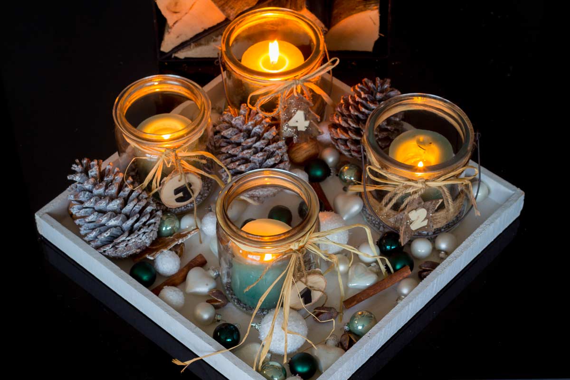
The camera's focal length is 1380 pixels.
[request] Which of the cinnamon stick seen at (377, 287) and the spot at pixel (441, 30) is at the front, depth-wise?
[reply] the cinnamon stick seen at (377, 287)
[request] depth from camera for the pine cone seen at (111, 209)
[reply] approx. 113.4 cm
[request] The textured white snowball seen at (280, 334) — depth?
[reply] approx. 109.6 cm
[request] Please report how much more distance separates the camera from the spot at pixel (496, 21) than from the spot at pixel (356, 281).
[reply] approx. 26.5 cm
[request] How far from the camera would you say the glass jar with teal candle is?
[reply] approx. 106.7 cm
[request] How far do you reckon the glass jar with teal candle seen at (261, 236) is from the textured white snowball seen at (280, 334)?
[reply] approx. 8.5 cm
[request] The spot at pixel (500, 297) is how far from the camera?
[reply] approx. 118.3 cm
[request] Work out how far the cinnamon stick seen at (377, 287) is from the pine cone seen at (111, 209).
[reply] approx. 22.9 cm
